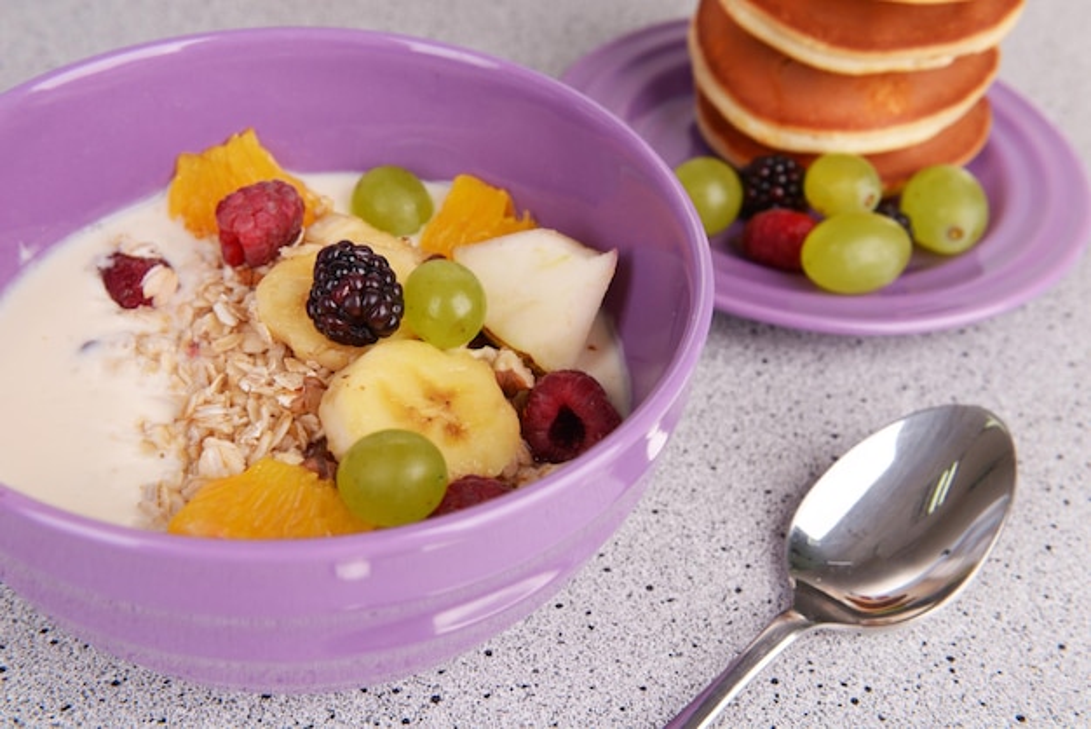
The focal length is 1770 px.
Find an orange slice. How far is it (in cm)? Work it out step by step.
Location: (267, 506)
Edges: (171, 518), (370, 525)
Size in the image = √((370 - 171)² + (525 - 518)²) = 199 px
Actual size ≈ 3.7 cm
Distance = focal length × actual size / size in the image = 1770 × 3.7 / 199 = 32.9 cm
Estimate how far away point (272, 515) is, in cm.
32.9
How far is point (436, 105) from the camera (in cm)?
41.1
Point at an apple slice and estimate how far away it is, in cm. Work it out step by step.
Location: (541, 292)
Edges: (483, 241), (588, 332)
Size in the image = √((588 - 483)² + (332 - 241)²) = 139 px
Actual size ≈ 3.0 cm
Distance = focal length × actual size / size in the image = 1770 × 3.0 / 139 = 38.2 cm
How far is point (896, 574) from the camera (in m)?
0.375
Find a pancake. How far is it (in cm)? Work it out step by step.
Location: (886, 164)
Edges: (704, 140), (980, 147)
Size in the image = √((980 - 704)² + (147 - 140)²) = 276 px
Actual size ≈ 7.6 cm
Distance = focal length × actual size / size in the image = 1770 × 7.6 / 276 = 48.7 cm
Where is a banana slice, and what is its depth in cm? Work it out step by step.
Location: (424, 405)
Edges: (332, 382), (518, 428)
Size in the image = √((518 - 332)² + (428 - 382)²) = 192 px
Actual size ≈ 3.8 cm
Distance = focal length × actual size / size in the image = 1770 × 3.8 / 192 = 35.0 cm
